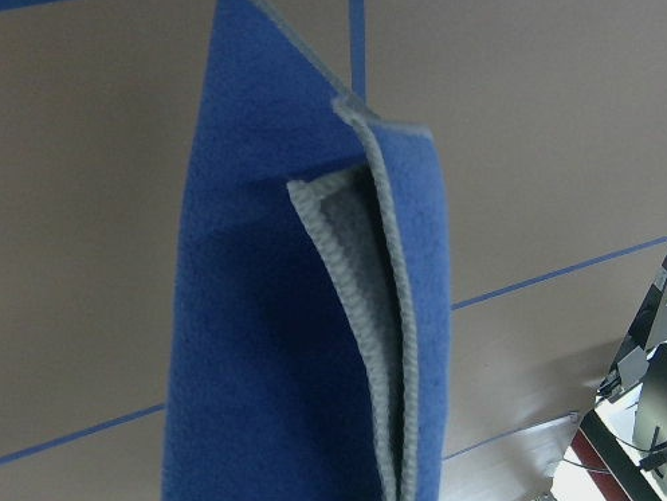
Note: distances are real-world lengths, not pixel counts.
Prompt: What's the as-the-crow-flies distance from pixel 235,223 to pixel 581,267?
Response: About 57.7 cm apart.

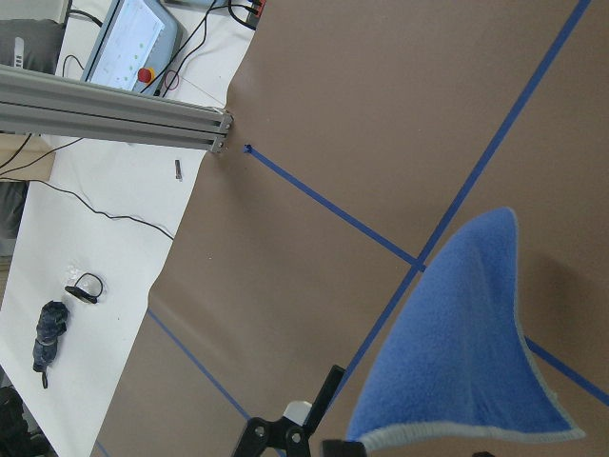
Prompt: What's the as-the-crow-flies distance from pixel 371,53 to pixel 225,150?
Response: About 28.7 cm apart.

